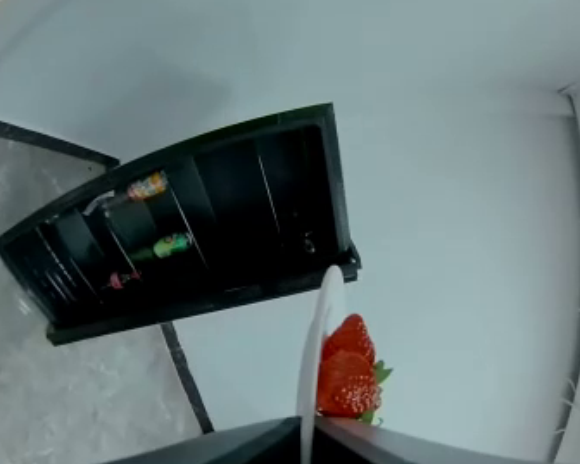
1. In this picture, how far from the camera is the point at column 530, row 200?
1.22 meters
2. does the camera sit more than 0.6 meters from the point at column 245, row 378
yes
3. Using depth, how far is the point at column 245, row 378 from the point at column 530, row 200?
2.00 meters
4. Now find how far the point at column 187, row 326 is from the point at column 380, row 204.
1.24 meters
